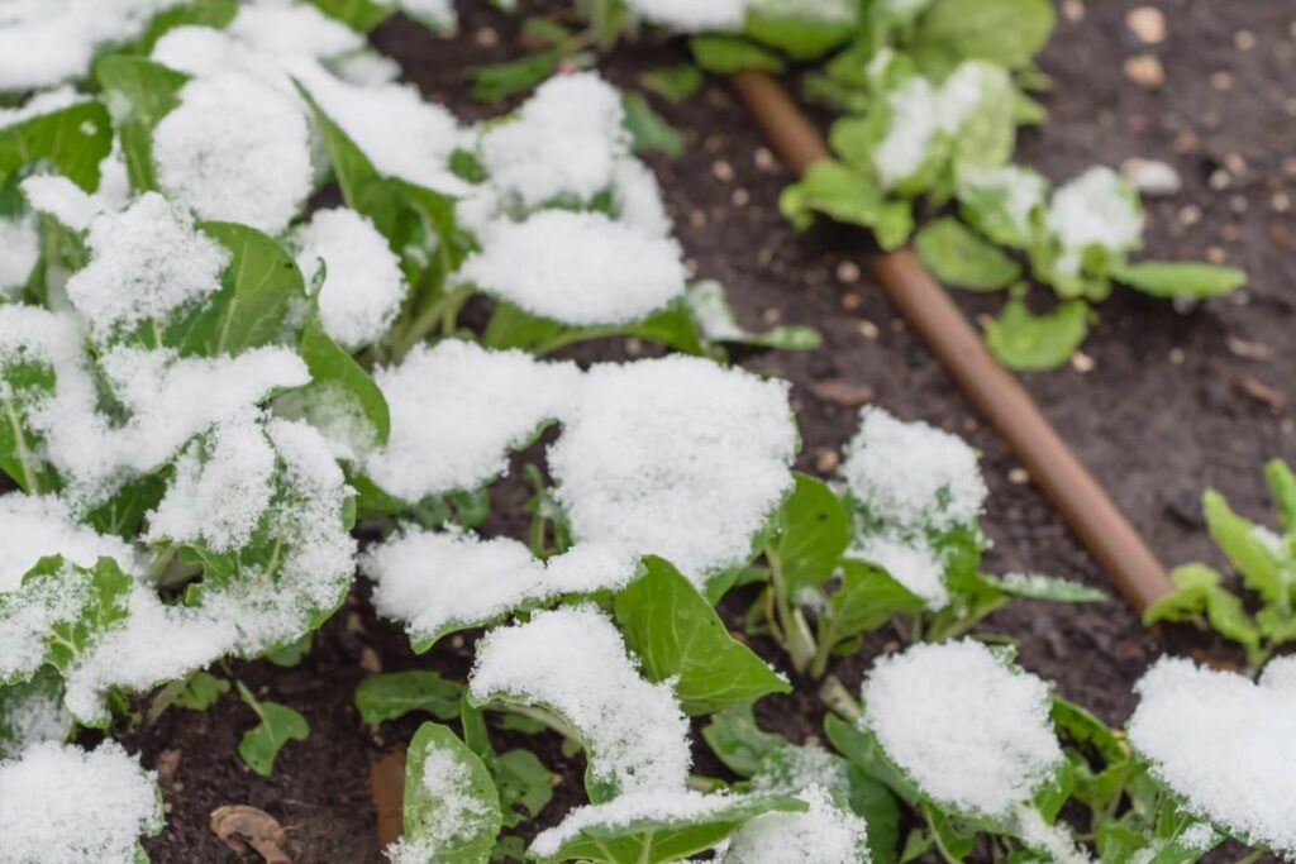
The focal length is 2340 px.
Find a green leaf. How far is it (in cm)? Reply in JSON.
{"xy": [690, 643], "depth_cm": 79.7}
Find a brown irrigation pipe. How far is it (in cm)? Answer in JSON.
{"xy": [978, 371], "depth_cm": 110.9}
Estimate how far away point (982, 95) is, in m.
1.187
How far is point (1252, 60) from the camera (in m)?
1.369
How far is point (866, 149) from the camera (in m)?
1.184
